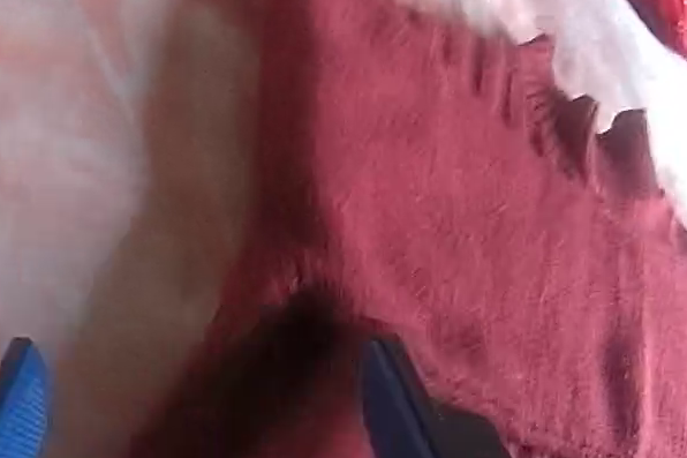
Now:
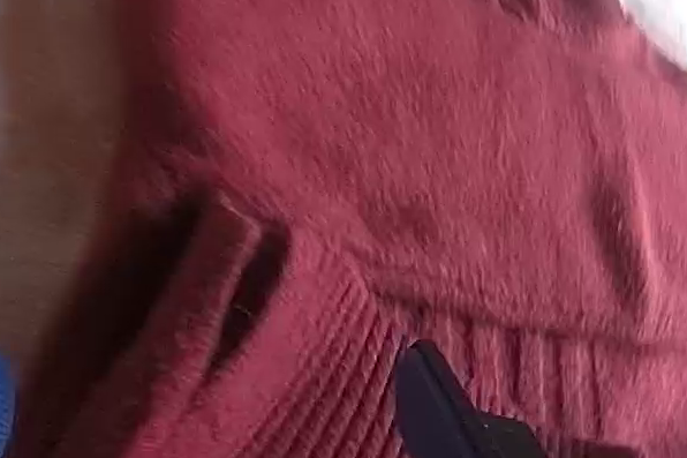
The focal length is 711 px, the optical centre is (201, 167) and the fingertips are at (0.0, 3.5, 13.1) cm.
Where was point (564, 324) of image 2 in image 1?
[568, 450]
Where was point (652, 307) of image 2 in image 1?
[642, 449]
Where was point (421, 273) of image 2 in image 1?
[467, 389]
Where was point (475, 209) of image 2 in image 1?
[517, 341]
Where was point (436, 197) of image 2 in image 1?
[488, 326]
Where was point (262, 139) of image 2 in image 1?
[367, 253]
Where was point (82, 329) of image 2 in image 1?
[201, 389]
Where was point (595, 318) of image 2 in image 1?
[594, 450]
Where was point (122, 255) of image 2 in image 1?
[234, 333]
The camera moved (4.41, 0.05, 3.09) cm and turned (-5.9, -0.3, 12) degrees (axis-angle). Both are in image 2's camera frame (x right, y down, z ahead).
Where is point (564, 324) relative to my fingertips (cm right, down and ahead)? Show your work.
In image 1: (568, 450)
Lens distortion: too large to triangulate
Depth ~ 24.7 cm
Right of the camera ~ 14.2 cm
Down from the camera ~ 6.1 cm
Offset = (right, down, depth) - fingertips = (14.2, 6.1, 24.7) - (0.0, 3.5, 13.1) = (14.2, 2.6, 11.6) cm
Would closing now pinch that exact spot? no
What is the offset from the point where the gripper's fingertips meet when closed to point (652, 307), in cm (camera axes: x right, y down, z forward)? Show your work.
In image 1: (642, 449)
Lens distortion: too large to triangulate
Depth ~ 26.0 cm
Right of the camera ~ 19.7 cm
Down from the camera ~ 6.1 cm
Offset = (right, down, depth) - fingertips = (19.7, 6.1, 26.0) - (0.0, 3.5, 13.1) = (19.7, 2.6, 12.9) cm
Would closing now pinch that exact spot? no
